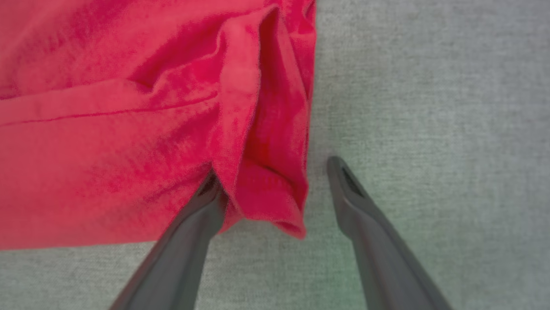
### Could you estimate how far pixel (286, 306) is from the camera? Tell me briefly.
Measured from the camera, pixel (286, 306) is 10.8 cm away.

### What distance separates pixel (433, 270) from the camera? Answer in a sentence.
From where the picture was taken, pixel (433, 270) is about 10.4 cm away.

### Is pixel (432, 22) more distant from the camera than 5 cm? Return a boolean.
True

### Depth to pixel (531, 161), please. Tell me briefly.
The camera's distance to pixel (531, 161) comes out to 9.8 cm.

### Compute the norm of the vector from pixel (432, 22) to pixel (184, 224). Tell me briefly.
distance from pixel (432, 22) to pixel (184, 224) is roughly 11.9 cm

### what is distance between pixel (433, 270) and pixel (11, 263)
Tell me briefly.
The distance of pixel (433, 270) from pixel (11, 263) is about 19.7 cm.

### Could you tell me how far apart pixel (151, 306) and pixel (286, 306) really are? Tell me briefly.
The 3D distance between pixel (151, 306) and pixel (286, 306) comes to 7.1 cm.

### Give me the depth of pixel (11, 263). Tell me briefly.
The distance between the lens and pixel (11, 263) is 10.9 cm.

